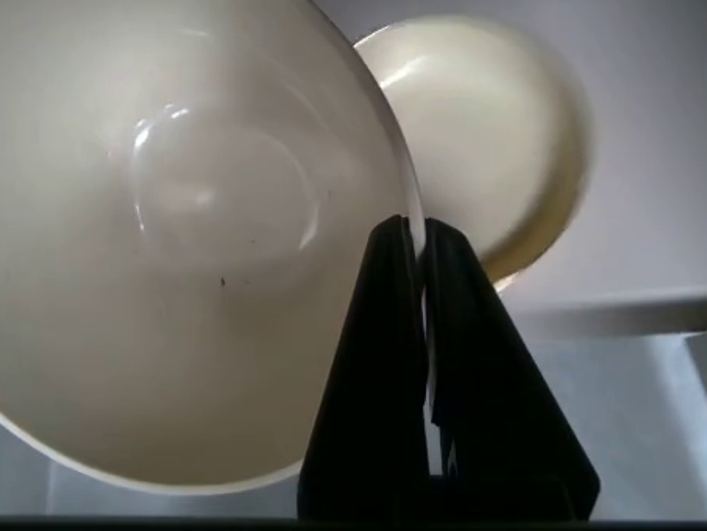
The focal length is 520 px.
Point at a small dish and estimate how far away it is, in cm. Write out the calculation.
Pixel: (490, 117)
Opposite edges: (444, 15), (546, 249)
Size in pixels = √((546 - 444)² + (249 - 15)²) = 255 px
True size ≈ 13.7 cm
Depth = focal length × true size / size in pixels = 520 × 13.7 / 255 = 27.9 cm
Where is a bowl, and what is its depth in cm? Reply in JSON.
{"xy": [192, 189], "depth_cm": 18.1}
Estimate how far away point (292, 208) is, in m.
0.176
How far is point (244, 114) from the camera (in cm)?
17.2
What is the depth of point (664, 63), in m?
0.254
